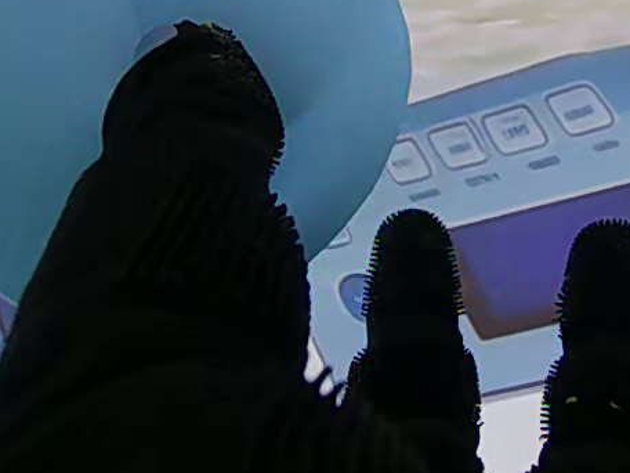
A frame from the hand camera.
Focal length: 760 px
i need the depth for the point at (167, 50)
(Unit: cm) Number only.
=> 10.5
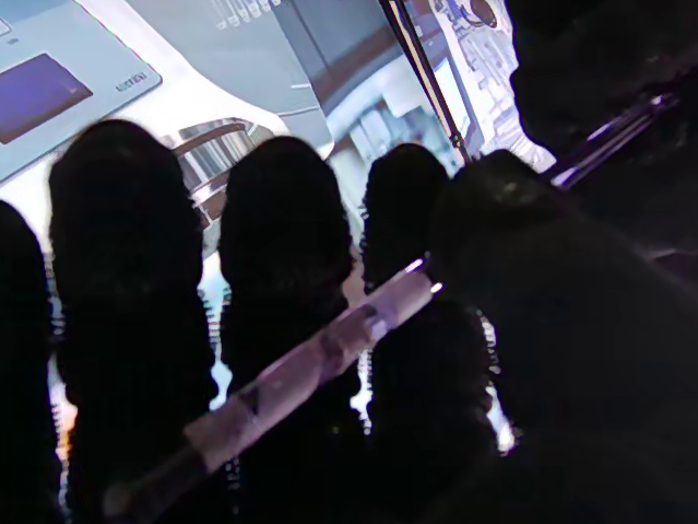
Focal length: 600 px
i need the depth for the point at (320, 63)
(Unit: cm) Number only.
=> 106.2
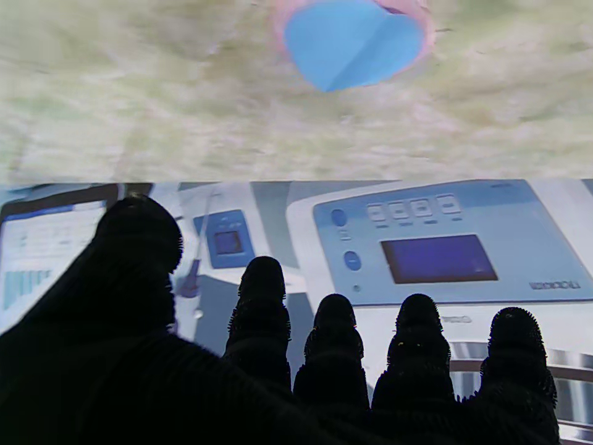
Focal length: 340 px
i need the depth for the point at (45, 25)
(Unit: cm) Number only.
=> 21.5
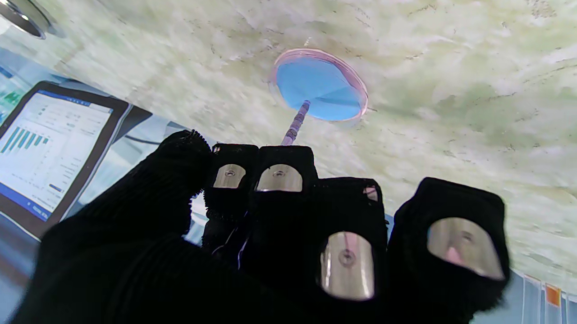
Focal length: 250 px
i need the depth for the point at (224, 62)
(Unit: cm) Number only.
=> 25.0
